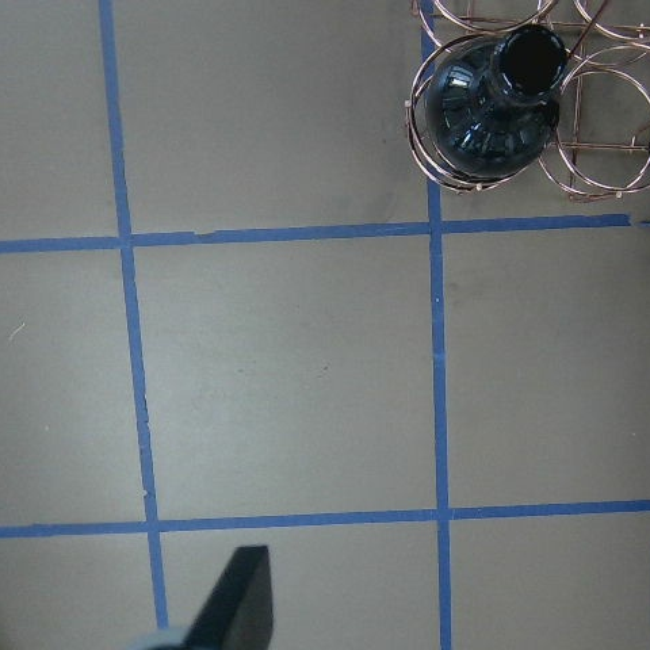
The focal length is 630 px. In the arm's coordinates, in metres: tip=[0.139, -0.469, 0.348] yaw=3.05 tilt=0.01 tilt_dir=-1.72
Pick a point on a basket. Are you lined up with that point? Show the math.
Basket: pixel (604, 123)
Where the gripper would land: (426, 360)
Offset right in the picture ≈ 0.139 m
Offset up in the picture ≈ 0.183 m
Picture right, in the arm's axes = (cos(yaw), sin(yaw)) = (cos(3.05), sin(3.05)) = (-0.996, 0.091)
Picture up, in the arm's axes = (-sin(yaw), cos(yaw)) = (-0.091, -0.996)
Move = offset right · picture right + offset up · picture up = 0.139 · (-0.996, 0.091) + 0.183 · (-0.091, -0.996) = (-0.155, -0.170) m
Goal = tip + move = (0.139, -0.469) + (-0.155, -0.170) = (-0.016, -0.639) m
Length of the move = √((-0.155)² + (-0.170)²) = 0.230 m
Lined up (within 0.02 m)? 0.230 ≥ 0.02, so no
